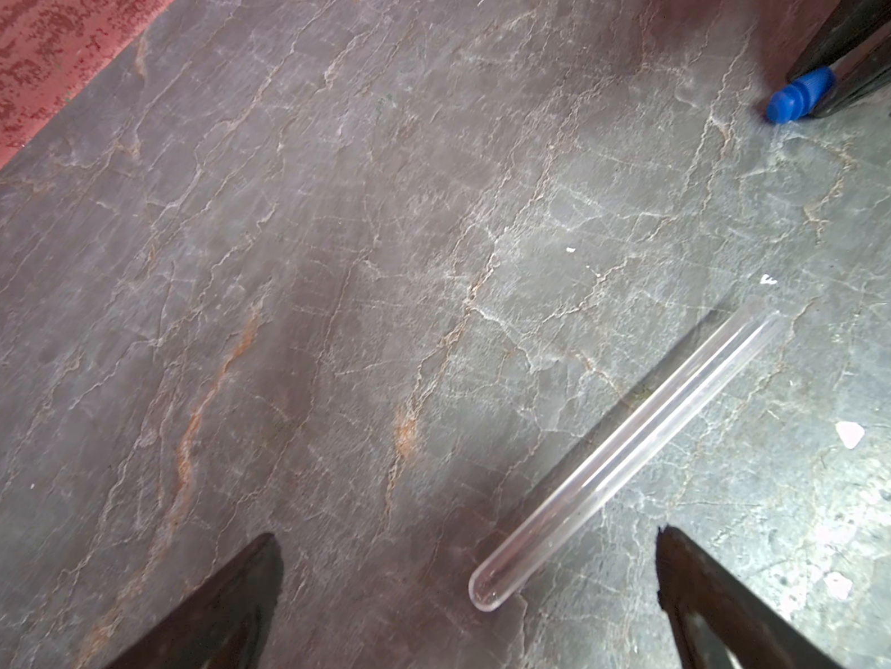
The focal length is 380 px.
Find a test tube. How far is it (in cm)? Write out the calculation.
Location: (751, 326)
Opposite edges: (472, 602), (769, 310)
Apparent span = sqrt((769 - 472)**2 + (602 - 310)**2) = 417 px
Actual span ~ 16.0 cm
Depth = focal length * actual span / apparent span = 380 * 16.0 / 417 = 14.6 cm
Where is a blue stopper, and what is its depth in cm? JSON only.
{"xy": [793, 102], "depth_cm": 16.3}
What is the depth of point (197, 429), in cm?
18.8
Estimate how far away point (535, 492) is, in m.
0.153
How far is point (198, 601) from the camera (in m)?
0.072
